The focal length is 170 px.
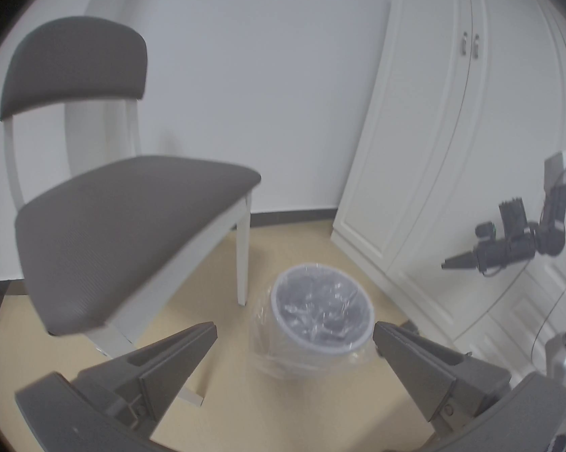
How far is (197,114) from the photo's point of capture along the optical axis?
1.929ft

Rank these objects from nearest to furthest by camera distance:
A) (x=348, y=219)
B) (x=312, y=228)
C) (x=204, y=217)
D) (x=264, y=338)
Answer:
(x=204, y=217)
(x=264, y=338)
(x=348, y=219)
(x=312, y=228)

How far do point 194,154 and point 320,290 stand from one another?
0.707 meters

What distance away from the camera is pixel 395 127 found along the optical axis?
56.6 cm

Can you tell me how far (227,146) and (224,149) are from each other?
0.73 inches

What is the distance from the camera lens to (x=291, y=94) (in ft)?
2.274

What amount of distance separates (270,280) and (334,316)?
0.335 meters

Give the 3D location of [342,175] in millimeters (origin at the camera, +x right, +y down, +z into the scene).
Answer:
(385, -336, 1085)

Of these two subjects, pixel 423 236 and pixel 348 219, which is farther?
pixel 348 219

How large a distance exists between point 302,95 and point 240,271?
2.644 ft

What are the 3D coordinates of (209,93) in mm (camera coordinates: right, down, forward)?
(-289, -517, 565)

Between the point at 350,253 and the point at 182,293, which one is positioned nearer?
the point at 182,293

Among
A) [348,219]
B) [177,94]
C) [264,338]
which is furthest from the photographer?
[348,219]

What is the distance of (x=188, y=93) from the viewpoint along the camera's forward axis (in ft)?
1.739

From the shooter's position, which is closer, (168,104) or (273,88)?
(168,104)

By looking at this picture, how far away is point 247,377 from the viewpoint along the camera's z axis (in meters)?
0.355

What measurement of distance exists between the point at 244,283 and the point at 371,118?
0.842 metres

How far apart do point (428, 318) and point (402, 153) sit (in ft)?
2.160

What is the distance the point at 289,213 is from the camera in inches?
41.61

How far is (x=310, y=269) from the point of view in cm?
42.4

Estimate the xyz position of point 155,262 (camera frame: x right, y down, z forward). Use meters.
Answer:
(-0.103, 0.028, 0.121)

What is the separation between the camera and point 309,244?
943 millimetres

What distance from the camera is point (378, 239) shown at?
707 millimetres
